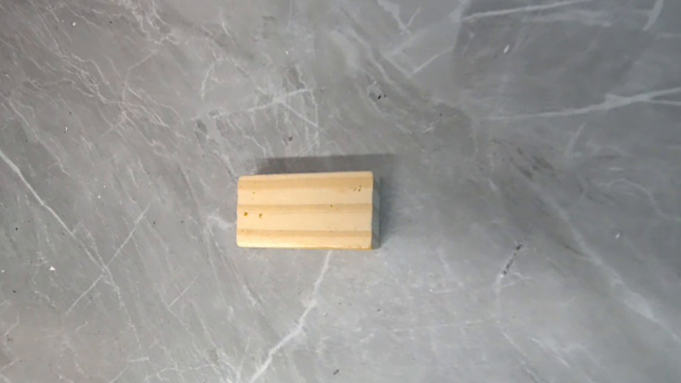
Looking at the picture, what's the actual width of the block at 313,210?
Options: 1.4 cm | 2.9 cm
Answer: 2.9 cm
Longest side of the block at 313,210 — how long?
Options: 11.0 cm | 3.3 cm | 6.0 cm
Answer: 6.0 cm
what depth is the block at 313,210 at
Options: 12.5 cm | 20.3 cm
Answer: 20.3 cm
